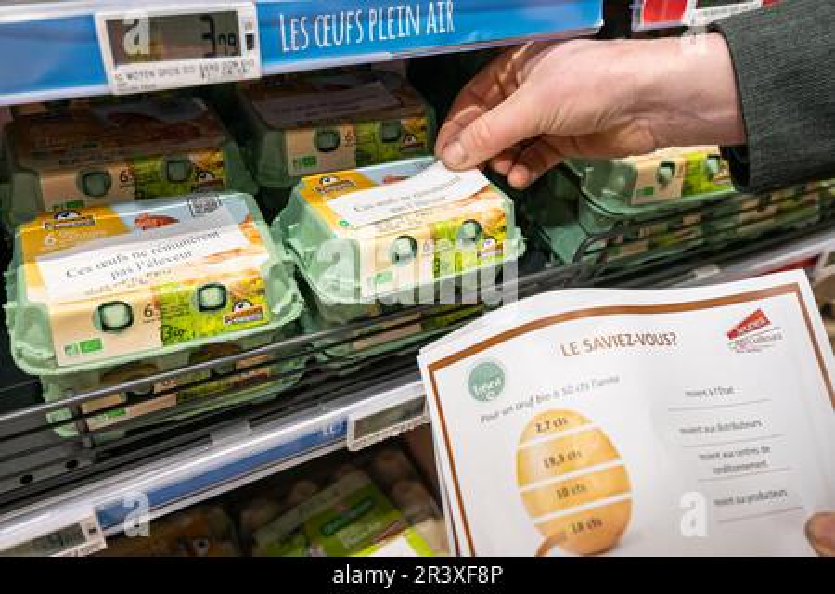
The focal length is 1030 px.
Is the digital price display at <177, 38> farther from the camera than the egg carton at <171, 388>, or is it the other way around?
egg carton

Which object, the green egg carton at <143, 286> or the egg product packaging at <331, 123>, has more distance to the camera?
egg product packaging

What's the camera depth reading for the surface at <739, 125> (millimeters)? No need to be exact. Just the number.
634

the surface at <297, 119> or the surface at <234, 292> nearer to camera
surface at <234, 292>

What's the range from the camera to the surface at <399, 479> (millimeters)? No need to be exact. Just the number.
890

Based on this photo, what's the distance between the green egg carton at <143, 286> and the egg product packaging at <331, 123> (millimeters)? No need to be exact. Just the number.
181

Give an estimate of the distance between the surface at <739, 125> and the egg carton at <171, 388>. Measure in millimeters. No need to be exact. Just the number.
378

